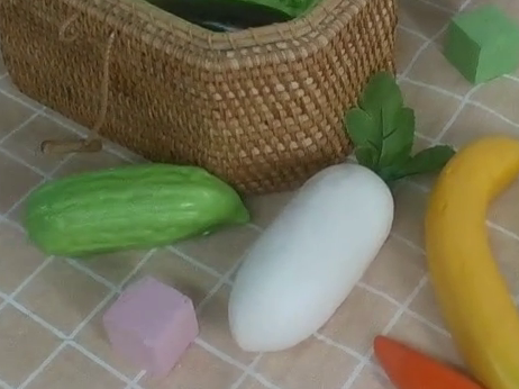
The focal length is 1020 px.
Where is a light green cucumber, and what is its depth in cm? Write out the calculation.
Location: (127, 207)
Edges: (24, 223), (236, 193)
Size in the image = √((236 − 24)² + (223 − 193)²) = 214 px
Physical size ≈ 12.4 cm
Depth = focal length × physical size / size in the image = 1020 × 12.4 / 214 = 59.1 cm
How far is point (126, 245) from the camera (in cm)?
60.0
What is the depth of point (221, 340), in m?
0.57
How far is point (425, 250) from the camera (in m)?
0.60
